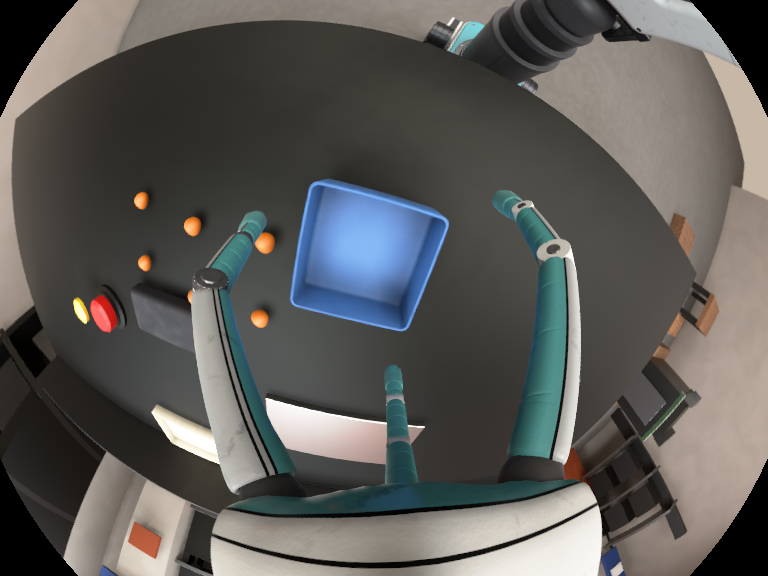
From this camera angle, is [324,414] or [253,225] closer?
[253,225]

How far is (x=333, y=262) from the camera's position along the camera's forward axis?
26.6cm

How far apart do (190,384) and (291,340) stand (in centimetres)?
28.6

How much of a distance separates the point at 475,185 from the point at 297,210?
18.5 cm

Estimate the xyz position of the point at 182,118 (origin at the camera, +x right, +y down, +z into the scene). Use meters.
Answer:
(-0.231, -0.194, 0.177)

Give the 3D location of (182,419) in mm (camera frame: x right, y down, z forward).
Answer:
(-497, 324, 424)

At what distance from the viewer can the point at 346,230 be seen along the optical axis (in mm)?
250

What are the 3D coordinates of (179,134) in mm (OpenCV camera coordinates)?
(-236, -177, 186)

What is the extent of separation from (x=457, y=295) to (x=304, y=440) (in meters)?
0.397

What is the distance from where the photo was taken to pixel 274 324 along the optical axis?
0.304 m

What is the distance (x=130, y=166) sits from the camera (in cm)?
18.9

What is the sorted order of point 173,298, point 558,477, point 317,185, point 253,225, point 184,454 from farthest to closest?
1. point 184,454
2. point 173,298
3. point 317,185
4. point 253,225
5. point 558,477

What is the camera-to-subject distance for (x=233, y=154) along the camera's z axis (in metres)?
0.207

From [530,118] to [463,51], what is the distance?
48.4 cm

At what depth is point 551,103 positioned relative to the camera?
787 millimetres

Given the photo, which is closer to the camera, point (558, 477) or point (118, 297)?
point (558, 477)

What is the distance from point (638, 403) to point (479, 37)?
269.7 centimetres

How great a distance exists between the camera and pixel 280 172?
0.728ft

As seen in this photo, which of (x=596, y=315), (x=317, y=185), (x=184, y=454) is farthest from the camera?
(x=184, y=454)

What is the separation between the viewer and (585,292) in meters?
0.300

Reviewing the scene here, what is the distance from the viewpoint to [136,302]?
249 millimetres

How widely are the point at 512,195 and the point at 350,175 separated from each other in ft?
0.509
